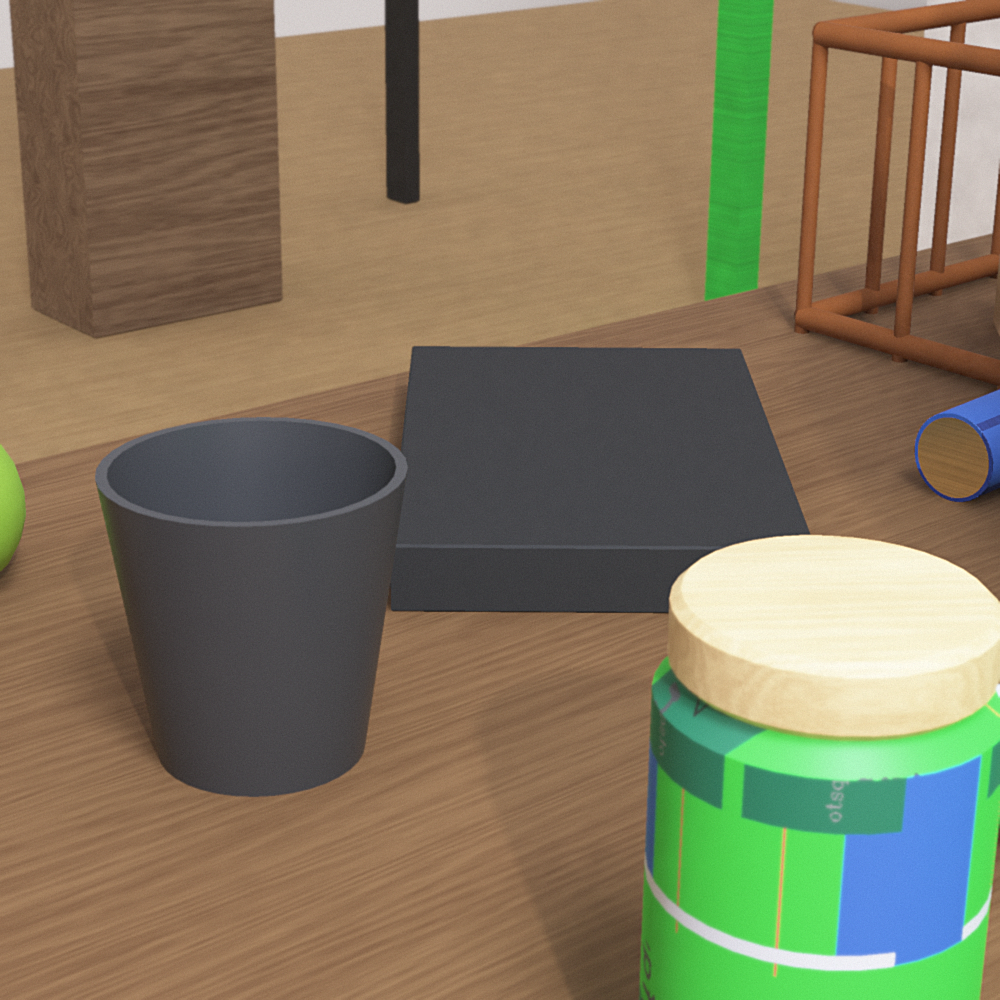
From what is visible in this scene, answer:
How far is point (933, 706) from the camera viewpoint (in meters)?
0.361

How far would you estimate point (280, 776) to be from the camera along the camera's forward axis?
1.817 ft

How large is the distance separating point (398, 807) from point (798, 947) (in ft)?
0.641

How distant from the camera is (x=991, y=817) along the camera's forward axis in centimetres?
38.0

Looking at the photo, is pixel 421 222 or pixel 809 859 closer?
pixel 809 859

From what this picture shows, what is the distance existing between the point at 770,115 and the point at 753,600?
14.696ft

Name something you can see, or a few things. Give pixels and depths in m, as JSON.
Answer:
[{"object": "box", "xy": [579, 476], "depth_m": 0.715}]

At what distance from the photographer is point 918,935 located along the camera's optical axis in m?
0.374

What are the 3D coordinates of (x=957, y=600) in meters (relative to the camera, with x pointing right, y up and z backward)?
(0.082, -0.018, -0.381)

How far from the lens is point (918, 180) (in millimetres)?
883

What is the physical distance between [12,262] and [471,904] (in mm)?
3141

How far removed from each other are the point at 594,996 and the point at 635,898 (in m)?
0.042

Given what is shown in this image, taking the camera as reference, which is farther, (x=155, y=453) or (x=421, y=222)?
(x=421, y=222)

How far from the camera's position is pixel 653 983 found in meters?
0.401

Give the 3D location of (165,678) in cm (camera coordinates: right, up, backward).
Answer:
(-8.6, -4.6, -54.6)

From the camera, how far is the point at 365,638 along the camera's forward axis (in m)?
0.552

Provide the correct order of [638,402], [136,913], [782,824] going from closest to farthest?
1. [782,824]
2. [136,913]
3. [638,402]

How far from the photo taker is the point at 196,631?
53.2 cm
